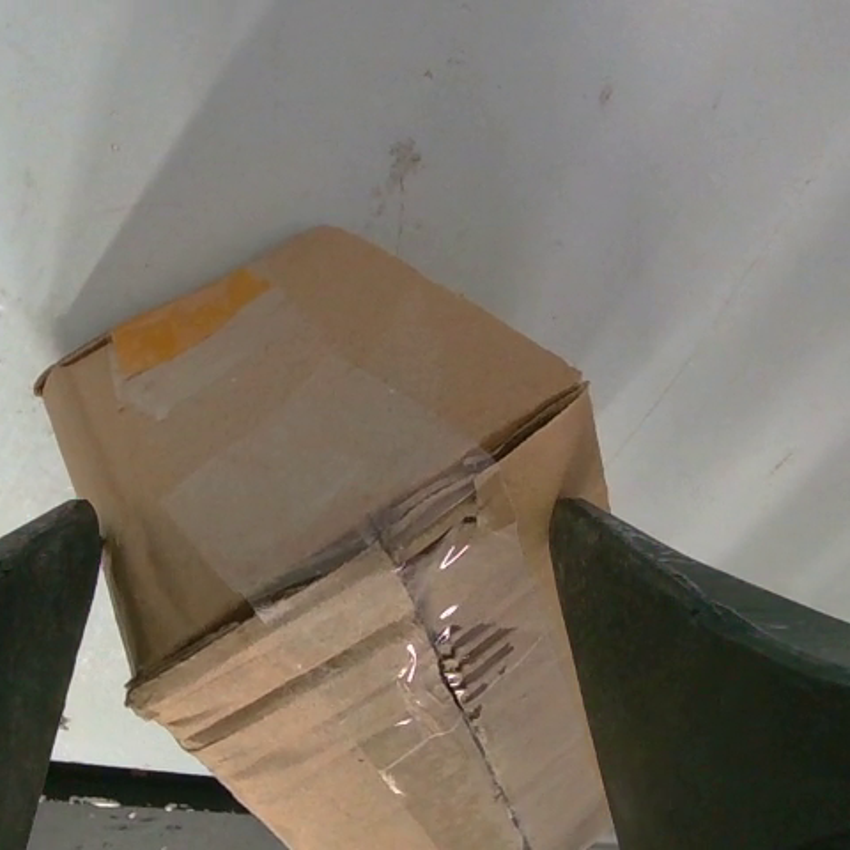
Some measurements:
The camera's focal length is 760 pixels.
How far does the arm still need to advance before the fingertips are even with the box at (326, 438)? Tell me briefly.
About 0.7 centimeters along the axis.
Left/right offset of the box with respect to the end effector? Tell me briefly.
Close to 0.1 centimeters right.
